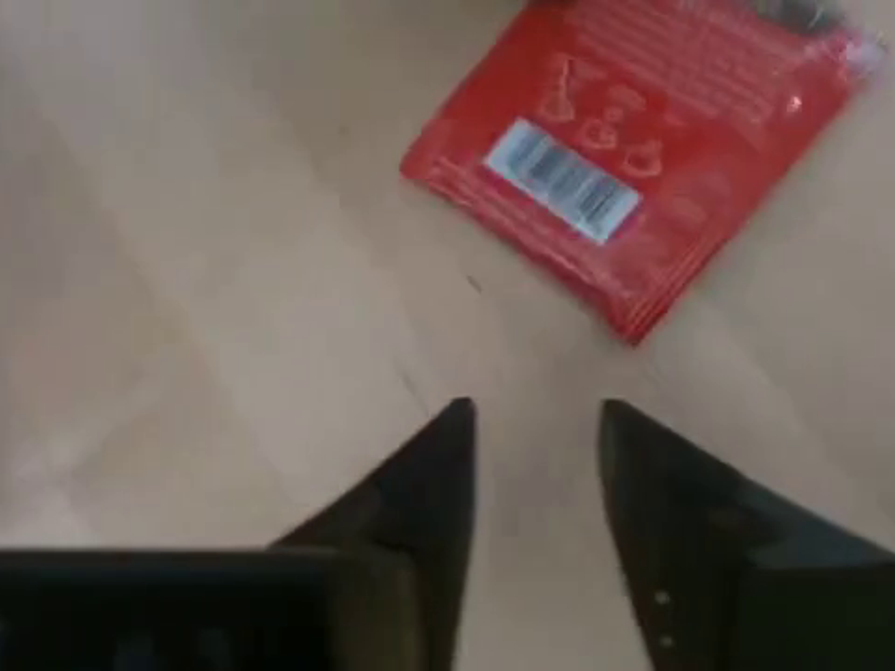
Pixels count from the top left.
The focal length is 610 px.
The barcode seen at (545, 168) length? Report lengths in centimeters. A rough figure will do. Answer in JSON. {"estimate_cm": 3}
What distance is the red sachet seen at (614, 138) from the camera at? Report lengths in centimeters. A rough figure will do. Answer in JSON. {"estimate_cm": 12}
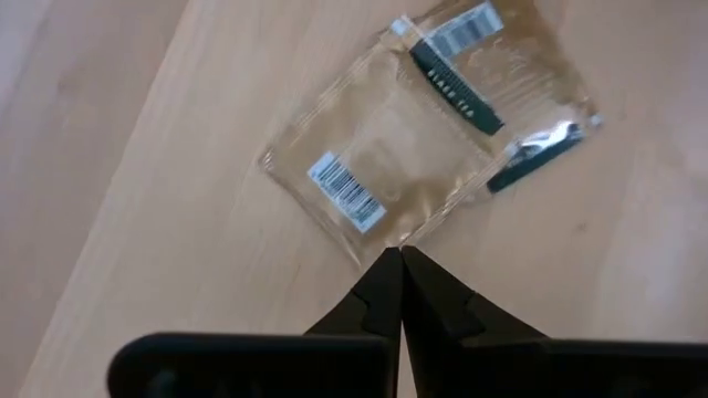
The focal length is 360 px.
What distance is the barcode seen at (350, 197) from the camera at? Report lengths in centimeters. A rough figure will do. Answer in JSON. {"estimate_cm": 14}
